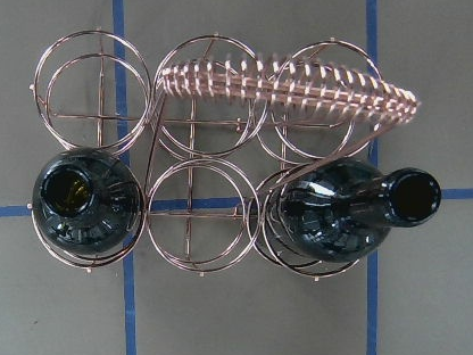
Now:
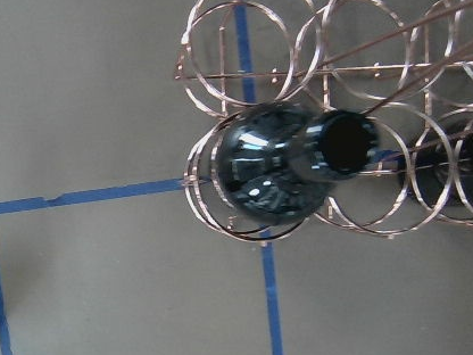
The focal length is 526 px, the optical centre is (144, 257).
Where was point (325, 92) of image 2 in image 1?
[192, 138]
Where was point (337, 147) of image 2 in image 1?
[59, 194]
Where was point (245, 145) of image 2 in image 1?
hidden
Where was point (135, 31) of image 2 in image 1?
[23, 69]
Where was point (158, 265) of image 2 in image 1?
[28, 281]
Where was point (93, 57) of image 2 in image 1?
out of view
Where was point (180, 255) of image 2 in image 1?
[49, 274]
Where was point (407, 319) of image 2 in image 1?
[252, 351]
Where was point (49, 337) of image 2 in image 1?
out of view
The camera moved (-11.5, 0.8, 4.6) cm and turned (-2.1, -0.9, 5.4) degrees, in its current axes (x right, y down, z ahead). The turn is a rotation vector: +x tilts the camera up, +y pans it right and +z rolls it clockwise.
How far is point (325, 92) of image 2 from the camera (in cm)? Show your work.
Same point in image 1: (192, 138)
Lens distortion: small
Without the rotation = (192, 138) rotated by (2.1, 0.9, -5.4) degrees = (188, 113)
Disparity in x = 188 - 325 = -137 px
Pixels from centre = 188 - 144 = 44 px
Depth = (focal length * move right - pixels from centre * move ahead) / disparity = (526 * (-11.5) - 44 * 4.6) / (-137) = (-6049 - 202.4) / (-137) = -6251.4 / (-137) = 45.6 cm
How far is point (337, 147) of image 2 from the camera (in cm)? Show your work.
Same point in image 1: (59, 194)
Lens distortion: small
Without the rotation = (59, 194) rotated by (2.1, 0.9, -5.4) degrees = (61, 182)
Disparity in x = 61 - 337 = -276 px
Pixels from centre = 61 - 144 = -83 px
Depth = (focal length * move right - pixels from centre * move ahead) / disparity = (526 * (-11.5) - (-83) * 4.6) / (-276) = (-6049 - (-381.8)) / (-276) = -5667.2 / (-276) = 20.5 cm
